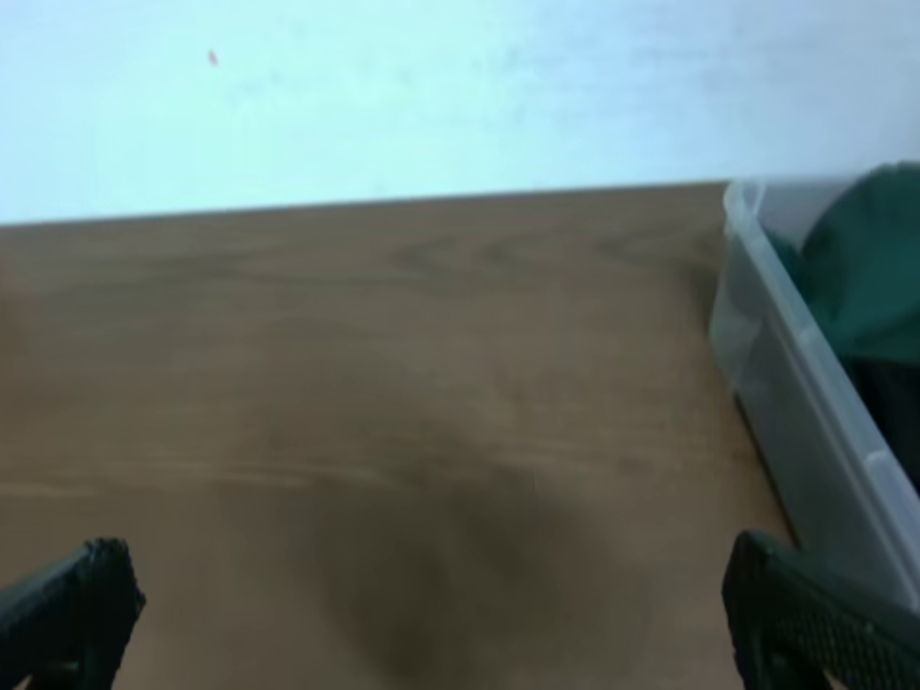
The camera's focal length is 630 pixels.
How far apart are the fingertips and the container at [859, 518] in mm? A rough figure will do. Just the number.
313
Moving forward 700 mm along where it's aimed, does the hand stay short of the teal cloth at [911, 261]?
No.
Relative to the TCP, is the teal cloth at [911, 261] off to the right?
Yes.
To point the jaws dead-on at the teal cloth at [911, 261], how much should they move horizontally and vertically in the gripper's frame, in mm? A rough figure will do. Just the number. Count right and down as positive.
284, 39
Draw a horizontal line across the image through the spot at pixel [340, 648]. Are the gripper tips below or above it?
Above.
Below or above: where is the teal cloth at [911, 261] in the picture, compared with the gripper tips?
Above.
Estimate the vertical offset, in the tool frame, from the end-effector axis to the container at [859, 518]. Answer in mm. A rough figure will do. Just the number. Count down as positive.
141
